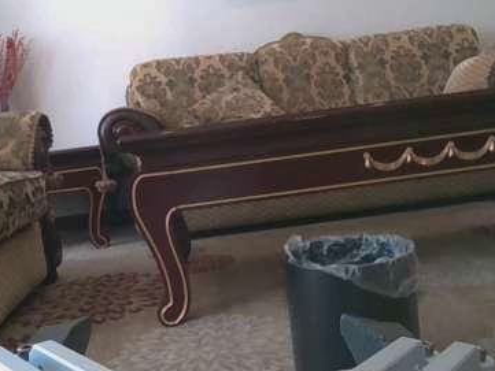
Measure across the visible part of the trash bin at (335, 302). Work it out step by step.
Real size ≈ 19.8 cm
Edges: (288, 303), (415, 301)
Apparent size = √((415 − 288)² + (303 − 301)²) = 127 px
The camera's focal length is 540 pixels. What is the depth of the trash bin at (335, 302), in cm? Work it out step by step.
Distance = focal length × real size ÷ apparent size = 540 × 19.8 ÷ 127 = 84.2 cm
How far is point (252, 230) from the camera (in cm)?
263.2
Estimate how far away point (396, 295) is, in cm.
83.4
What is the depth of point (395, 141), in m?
1.391
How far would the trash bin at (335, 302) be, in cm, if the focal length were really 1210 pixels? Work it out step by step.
Distance = focal length × real size ÷ apparent size = 1210 × 19.8 ÷ 127 = 188.6 cm
